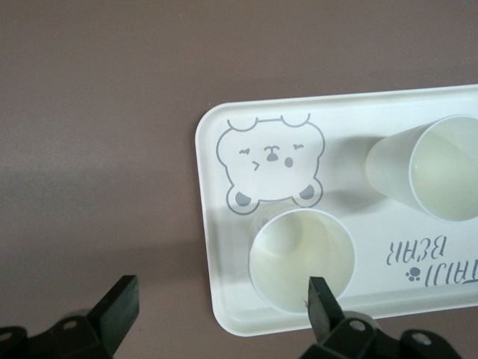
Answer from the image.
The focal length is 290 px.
If each half of the frame held a separate inventory, which half's inventory, left or right, would be missing the cup?
Answer: left
Would a gripper entering from the left border of the photo reach the tray at (417, 259) sooner than one entering from the right border?
Answer: no
